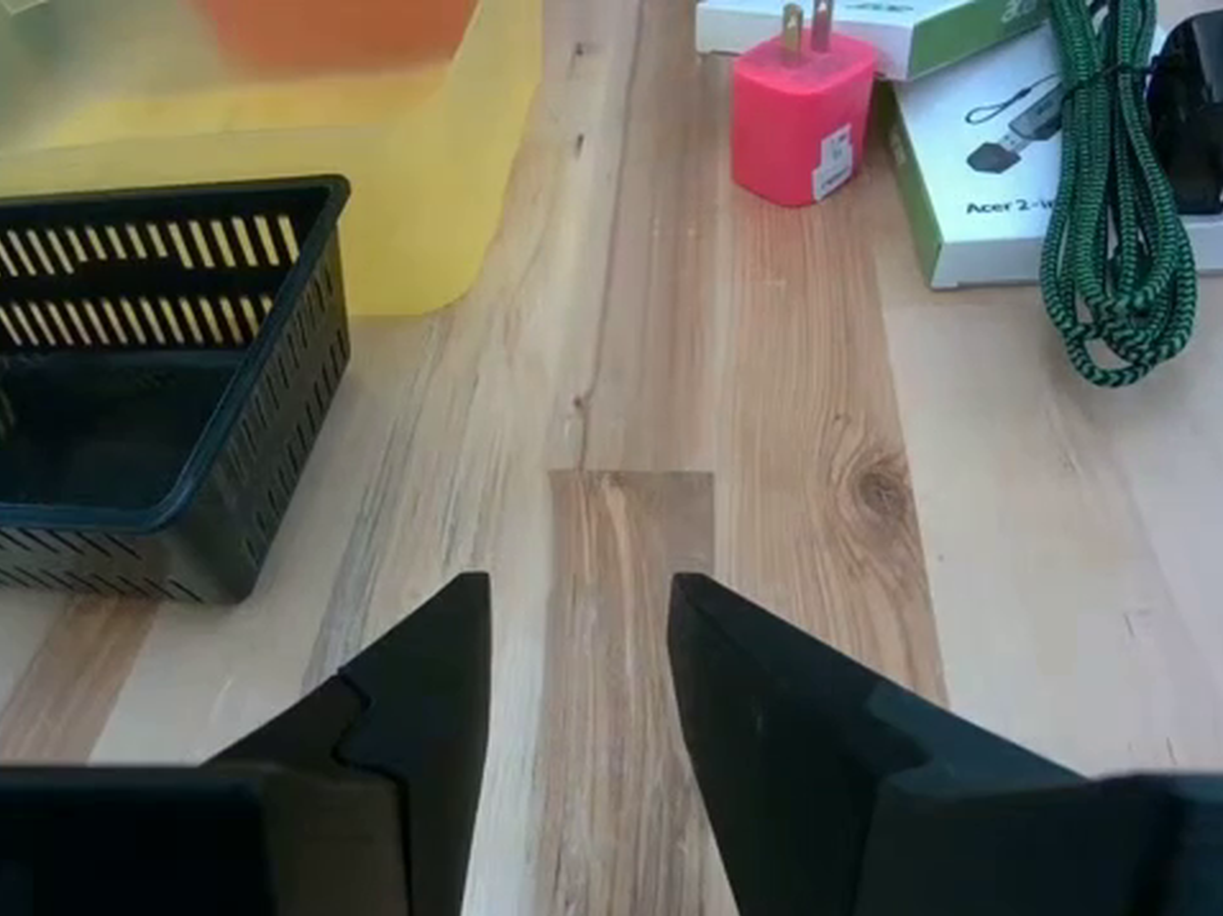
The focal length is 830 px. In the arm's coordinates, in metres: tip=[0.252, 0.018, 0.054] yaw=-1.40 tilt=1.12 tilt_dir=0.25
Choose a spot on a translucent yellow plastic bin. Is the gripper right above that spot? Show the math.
Translucent yellow plastic bin: at (75, 93)
Where the gripper would land: (616, 801)
Offset right in the image ~ -0.228 m
Offset up in the image ~ 0.342 m
Image right, in the arm's axes = (cos(yaw), sin(yaw)) = (cos(-1.40), sin(-1.40)) = (0.170, -0.985)
Image up, in the arm's axes = (-sin(yaw), cos(yaw)) = (0.985, 0.170)
Move = offset right * image right + offset up * image up = -0.228 * (0.170, -0.985) + 0.342 * (0.985, 0.170) = (0.298, 0.283) m
Goal = tip + move = (0.252, 0.018) + (0.298, 0.283) = (0.550, 0.301) m
Distance to move = sqrt(0.298**2 + 0.283**2) = 0.411 m
Lined up (within 0.02 m)? 0.411 >= 0.02, so no
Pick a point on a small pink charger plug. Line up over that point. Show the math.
Small pink charger plug: at (802, 78)
Where the gripper would land: (616, 801)
Offset right in the image ~ 0.072 m
Offset up in the image ~ 0.181 m
Image right, in the arm's axes = (cos(yaw), sin(yaw)) = (cos(-1.40), sin(-1.40)) = (0.170, -0.985)
Image up, in the arm's axes = (-sin(yaw), cos(yaw)) = (0.985, 0.170)
Move = offset right * image right + offset up * image up = 0.072 * (0.170, -0.985) + 0.181 * (0.985, 0.170) = (0.191, -0.040) m
Goal = tip + move = (0.252, 0.018) + (0.191, -0.040) = (0.443, -0.022) m
Distance to move = sqrt(0.191**2 + (-0.040)**2) = 0.195 m
Lined up before the move (within 0.02 m)? 0.195 >= 0.02, so no
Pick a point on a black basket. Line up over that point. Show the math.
Black basket: at (19, 410)
Where the gripper would land: (616, 801)
Offset right in the image ~ -0.175 m
Offset up in the image ~ 0.129 m
Image right, in the arm's axes = (cos(yaw), sin(yaw)) = (cos(-1.40), sin(-1.40)) = (0.170, -0.985)
Image up, in the arm's axes = (-sin(yaw), cos(yaw)) = (0.985, 0.170)
Move = offset right * image right + offset up * image up = -0.175 * (0.170, -0.985) + 0.129 * (0.985, 0.170) = (0.097, 0.194) m
Goal = tip + move = (0.252, 0.018) + (0.097, 0.194) = (0.349, 0.212) m
Distance to move = sqrt(0.097**2 + 0.194**2) = 0.217 m
Lined up before the move (within 0.02 m)? 0.217 >= 0.02, so no
